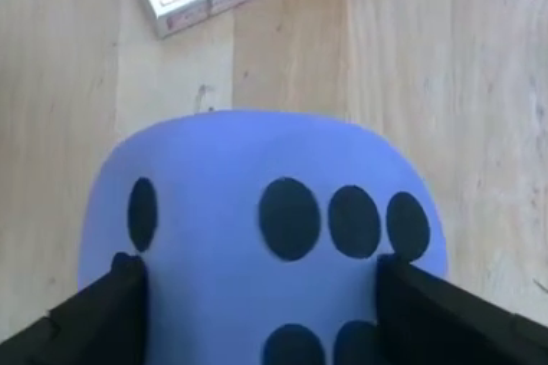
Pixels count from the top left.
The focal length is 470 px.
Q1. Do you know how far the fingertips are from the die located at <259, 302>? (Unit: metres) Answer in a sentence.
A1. The straight-line distance between the gripper tips and the die located at <259, 302> is 0.023 metres.

